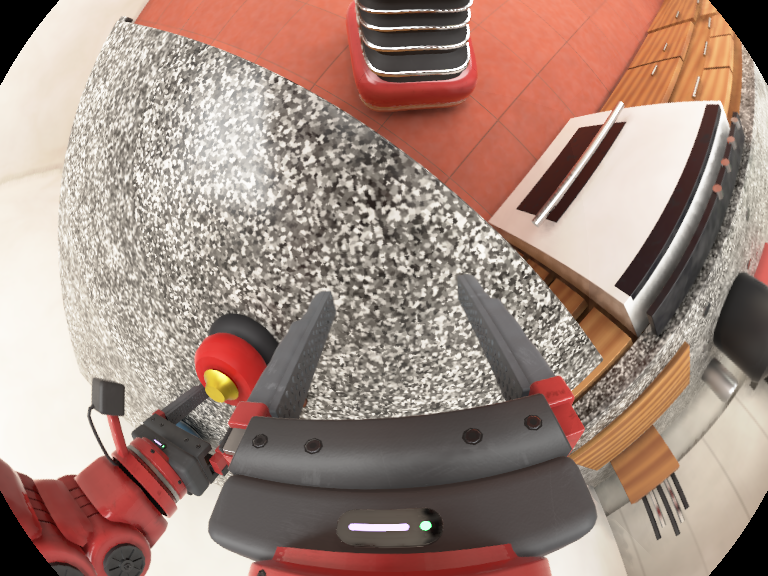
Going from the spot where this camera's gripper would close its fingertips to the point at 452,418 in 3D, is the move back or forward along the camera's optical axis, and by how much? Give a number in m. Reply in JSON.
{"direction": "back", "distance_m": 0.112}

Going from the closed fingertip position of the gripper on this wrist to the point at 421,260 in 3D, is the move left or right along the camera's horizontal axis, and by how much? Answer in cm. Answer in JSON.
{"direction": "right", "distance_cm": 2.7}

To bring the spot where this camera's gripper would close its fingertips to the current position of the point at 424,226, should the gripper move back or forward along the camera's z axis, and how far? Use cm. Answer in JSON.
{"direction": "forward", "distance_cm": 5.4}

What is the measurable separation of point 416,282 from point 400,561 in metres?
0.228

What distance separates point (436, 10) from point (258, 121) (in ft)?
2.304

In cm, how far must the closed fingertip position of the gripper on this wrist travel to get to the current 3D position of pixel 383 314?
9.4

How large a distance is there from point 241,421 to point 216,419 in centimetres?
42.8

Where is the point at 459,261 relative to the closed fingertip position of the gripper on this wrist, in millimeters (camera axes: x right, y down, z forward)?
(63, -29, 66)

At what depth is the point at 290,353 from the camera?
106 mm

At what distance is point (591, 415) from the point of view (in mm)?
340

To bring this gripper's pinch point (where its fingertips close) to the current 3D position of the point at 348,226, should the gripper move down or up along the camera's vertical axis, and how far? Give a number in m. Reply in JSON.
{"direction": "up", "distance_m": 0.058}

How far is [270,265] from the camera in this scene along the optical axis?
0.240m

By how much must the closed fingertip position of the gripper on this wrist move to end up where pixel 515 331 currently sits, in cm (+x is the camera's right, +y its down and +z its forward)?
(4.7, 1.4, -7.0)

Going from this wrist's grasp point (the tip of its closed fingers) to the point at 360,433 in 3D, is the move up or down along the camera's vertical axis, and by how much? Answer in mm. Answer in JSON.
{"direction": "down", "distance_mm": 30}

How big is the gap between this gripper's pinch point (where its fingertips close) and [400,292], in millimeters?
81

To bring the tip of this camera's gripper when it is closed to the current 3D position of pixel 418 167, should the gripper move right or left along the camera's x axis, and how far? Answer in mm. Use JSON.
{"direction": "right", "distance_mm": 22}

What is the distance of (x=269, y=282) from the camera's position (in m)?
0.248

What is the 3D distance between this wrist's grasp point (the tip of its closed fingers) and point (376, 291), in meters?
0.082

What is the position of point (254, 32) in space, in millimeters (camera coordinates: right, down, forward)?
(-621, -1224, 707)

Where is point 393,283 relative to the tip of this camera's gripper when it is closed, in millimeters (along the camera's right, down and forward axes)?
(2, -8, 77)
